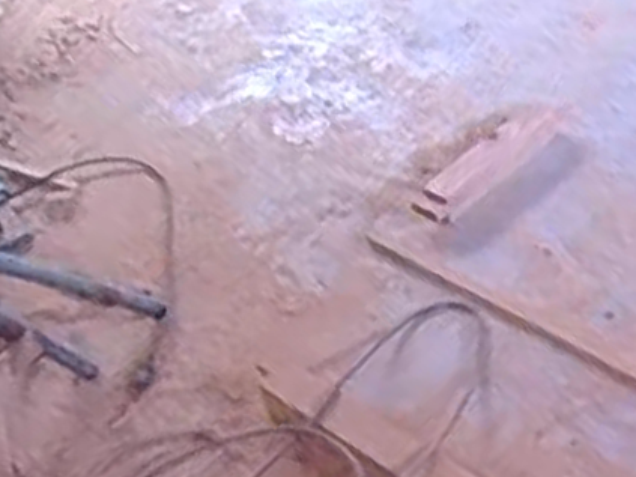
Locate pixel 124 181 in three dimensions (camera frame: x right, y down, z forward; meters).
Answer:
(-0.336, -0.102, 1.986)

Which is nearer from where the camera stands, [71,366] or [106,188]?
[71,366]

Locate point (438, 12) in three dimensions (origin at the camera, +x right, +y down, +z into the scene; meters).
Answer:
(0.253, -0.478, 2.307)

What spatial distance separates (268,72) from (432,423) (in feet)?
3.193

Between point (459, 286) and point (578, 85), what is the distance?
0.556m

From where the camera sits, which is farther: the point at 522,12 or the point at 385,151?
the point at 522,12

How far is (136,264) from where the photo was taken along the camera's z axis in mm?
1804

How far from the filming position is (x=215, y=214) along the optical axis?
1845 millimetres

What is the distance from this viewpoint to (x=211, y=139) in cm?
203.3

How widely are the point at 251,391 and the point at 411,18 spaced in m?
1.037

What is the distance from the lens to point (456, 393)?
4.829 feet

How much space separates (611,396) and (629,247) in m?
0.282

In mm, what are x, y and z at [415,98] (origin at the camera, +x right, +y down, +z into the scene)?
(181, -259, 2032)

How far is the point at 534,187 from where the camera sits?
5.842ft

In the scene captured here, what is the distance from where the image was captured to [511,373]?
1497 mm

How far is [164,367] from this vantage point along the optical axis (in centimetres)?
160.0

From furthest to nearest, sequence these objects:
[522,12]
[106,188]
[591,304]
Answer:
[522,12] > [106,188] > [591,304]

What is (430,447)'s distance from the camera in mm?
1376

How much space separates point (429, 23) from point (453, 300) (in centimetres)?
82.8

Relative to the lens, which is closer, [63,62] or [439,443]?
[439,443]

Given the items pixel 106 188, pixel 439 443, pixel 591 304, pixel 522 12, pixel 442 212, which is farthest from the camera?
pixel 522 12

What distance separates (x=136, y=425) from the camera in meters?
1.544

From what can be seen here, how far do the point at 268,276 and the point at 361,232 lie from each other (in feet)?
0.536
